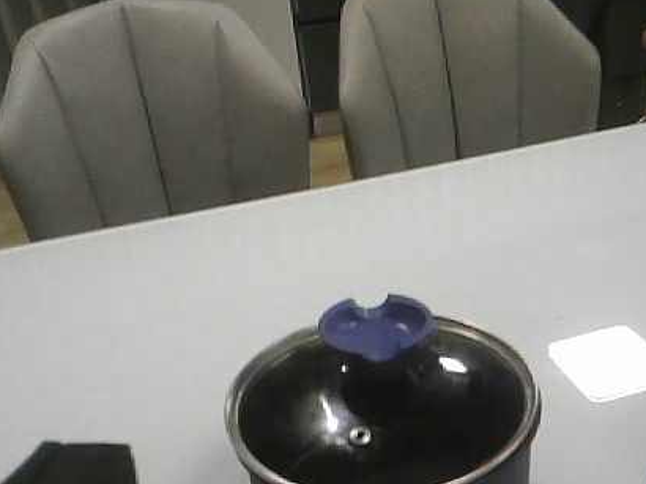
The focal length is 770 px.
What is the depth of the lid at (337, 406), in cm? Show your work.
Physical size ≈ 16.8 cm
Opposite edges: (228, 421), (532, 380)
Size in pixels = √((532 − 228)² + (421 − 380)²) = 307 px
Depth = focal length × physical size / size in pixels = 770 × 16.8 / 307 = 42.1 cm
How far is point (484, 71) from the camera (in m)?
1.36
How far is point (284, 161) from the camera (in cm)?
126.0
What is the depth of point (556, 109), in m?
1.35
